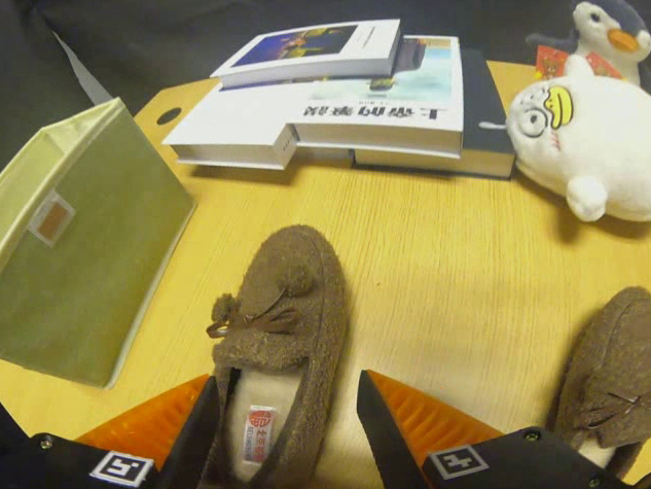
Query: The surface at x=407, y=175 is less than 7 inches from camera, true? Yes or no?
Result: no
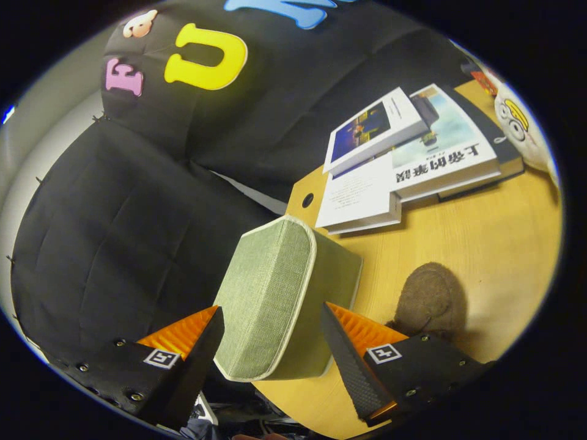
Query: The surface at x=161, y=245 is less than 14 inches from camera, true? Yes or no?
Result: no
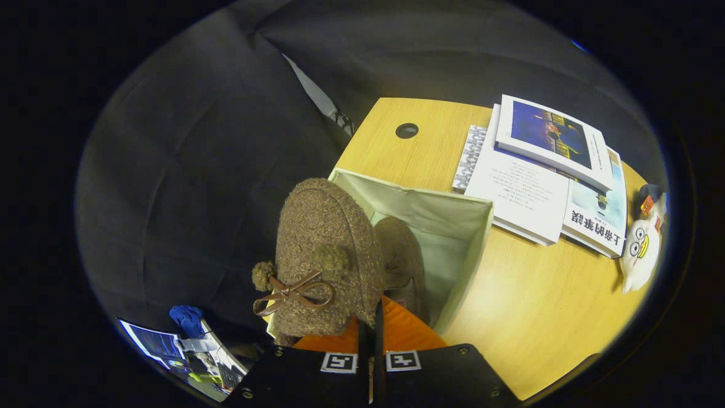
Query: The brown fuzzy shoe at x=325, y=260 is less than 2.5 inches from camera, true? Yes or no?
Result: no
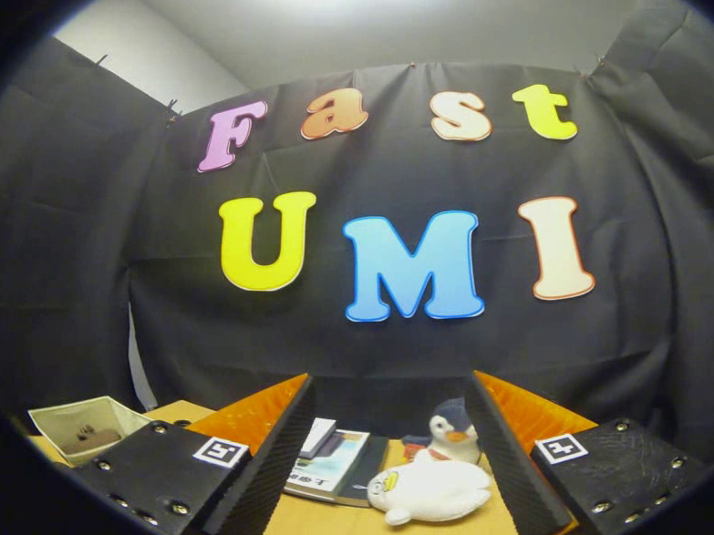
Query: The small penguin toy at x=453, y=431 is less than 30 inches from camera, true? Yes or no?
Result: yes
